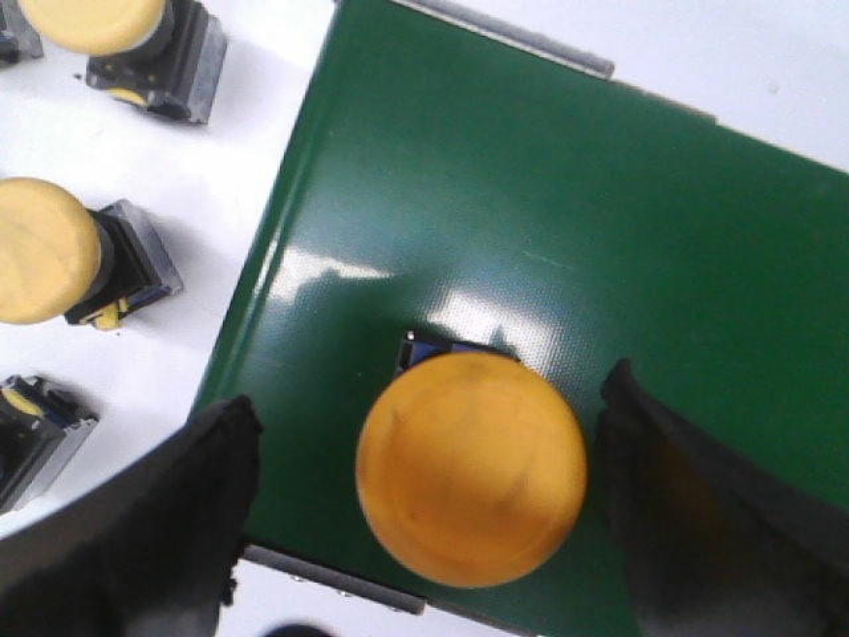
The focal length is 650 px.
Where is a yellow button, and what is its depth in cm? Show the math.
Position in the image: (472, 457)
Endpoints: (470, 353), (470, 585)
Size in pixels = 585 - 353 = 232 px
True size ≈ 4.2 cm
Distance from the camera = focal length * true size / size in pixels = 650 * 4.2 / 232 = 11.8 cm
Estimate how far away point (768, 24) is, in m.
0.256
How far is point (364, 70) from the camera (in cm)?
17.9
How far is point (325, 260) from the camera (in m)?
0.178
